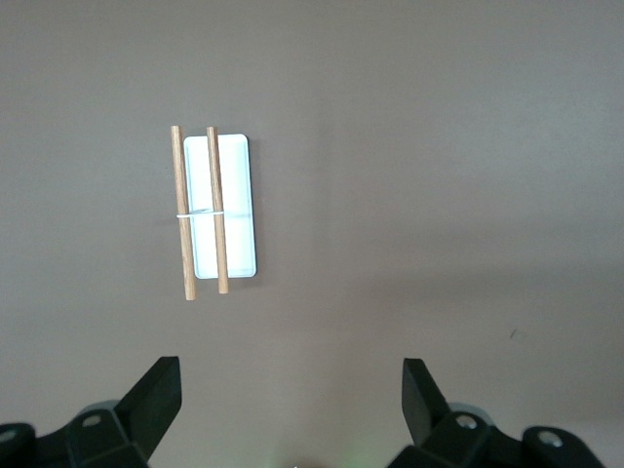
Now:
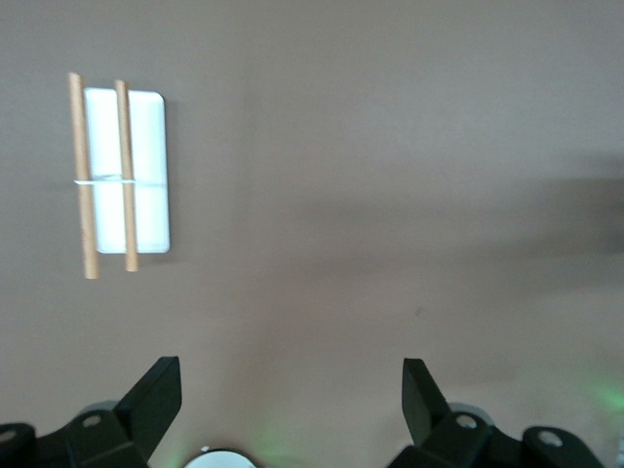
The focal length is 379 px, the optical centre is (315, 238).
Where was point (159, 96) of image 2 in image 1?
[244, 136]
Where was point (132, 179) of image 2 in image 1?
[221, 211]
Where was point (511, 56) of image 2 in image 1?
[601, 49]
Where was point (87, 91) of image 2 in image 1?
[185, 139]
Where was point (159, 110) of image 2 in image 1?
[244, 149]
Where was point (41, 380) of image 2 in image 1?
hidden
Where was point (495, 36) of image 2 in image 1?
[579, 32]
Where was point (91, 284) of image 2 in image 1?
[191, 306]
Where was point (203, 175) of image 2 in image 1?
[284, 204]
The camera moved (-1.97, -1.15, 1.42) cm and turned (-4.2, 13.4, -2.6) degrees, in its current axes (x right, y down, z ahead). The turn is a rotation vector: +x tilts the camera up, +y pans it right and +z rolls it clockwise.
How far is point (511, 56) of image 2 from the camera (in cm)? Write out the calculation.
In image 1: (601, 49)
Lens distortion: small
Without the rotation = (601, 49) rotated by (4.2, -13.4, 2.6) degrees = (496, 52)
Disparity in x = 496 − 511 = -15 px
Pixels from centre = 496 − 315 = 181 px
Depth = (focal length × move right − pixels from centre × move ahead) / disparity = (379 × (-1.97) − 181 × 1.42) / (-15) = (-746.63 − 257.02) / (-15) = -1003.65 / (-15) = 66.9 cm
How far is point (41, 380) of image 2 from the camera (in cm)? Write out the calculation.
In image 1: hidden, so can't triangulate
Depth by eye ≈ 60.9 cm
